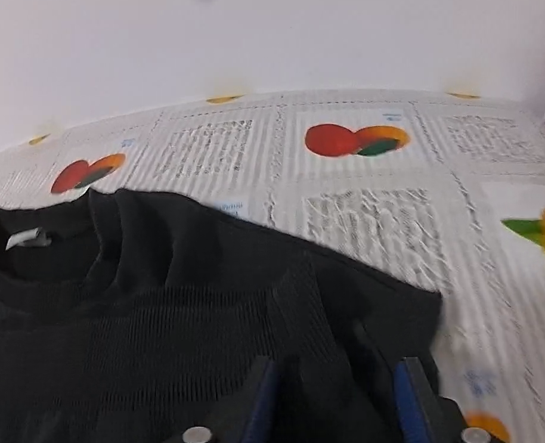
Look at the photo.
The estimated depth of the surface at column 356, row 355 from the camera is 13.3 cm.
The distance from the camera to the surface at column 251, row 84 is 35.8 cm.
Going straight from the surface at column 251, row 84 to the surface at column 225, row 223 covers 20.3 cm.
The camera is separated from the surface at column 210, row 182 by 26.0 cm.
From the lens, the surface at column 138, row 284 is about 18.5 cm away.
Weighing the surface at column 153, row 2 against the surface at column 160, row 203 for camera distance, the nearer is the surface at column 160, row 203.
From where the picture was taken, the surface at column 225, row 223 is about 21.1 cm away.
